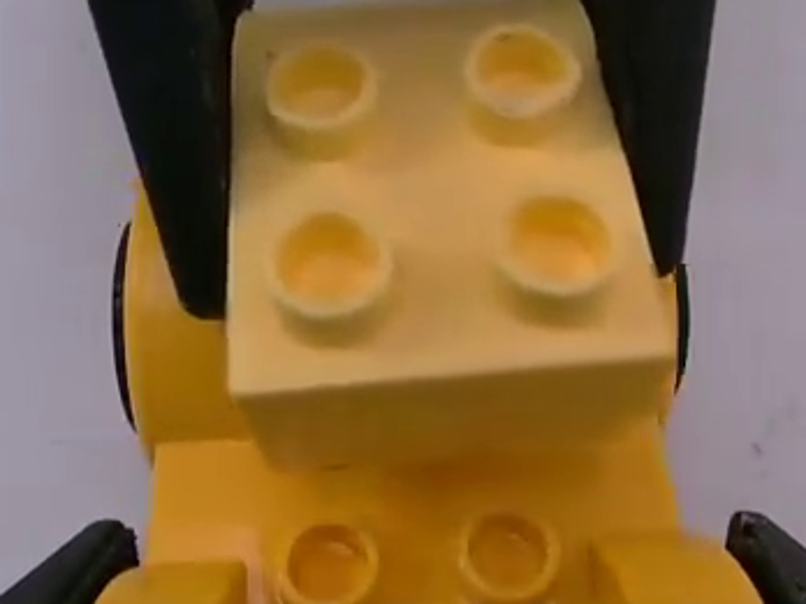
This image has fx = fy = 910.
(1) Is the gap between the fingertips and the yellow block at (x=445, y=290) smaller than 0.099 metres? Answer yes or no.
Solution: yes
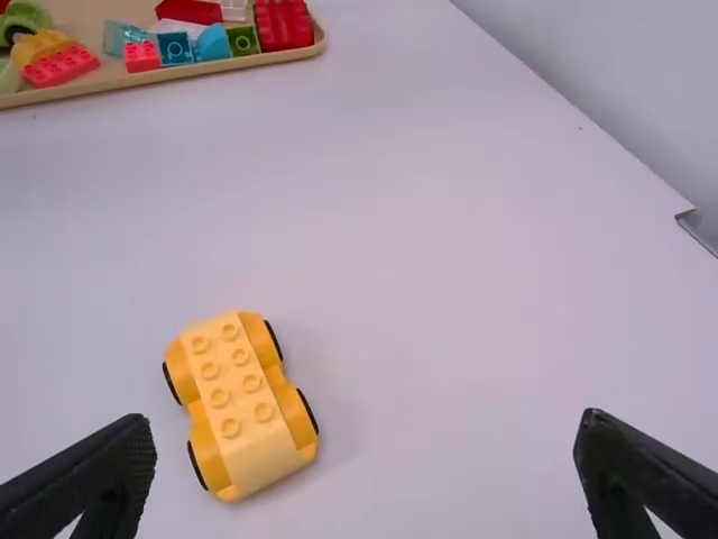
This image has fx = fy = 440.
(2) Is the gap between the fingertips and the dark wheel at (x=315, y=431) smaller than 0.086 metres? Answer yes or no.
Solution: no
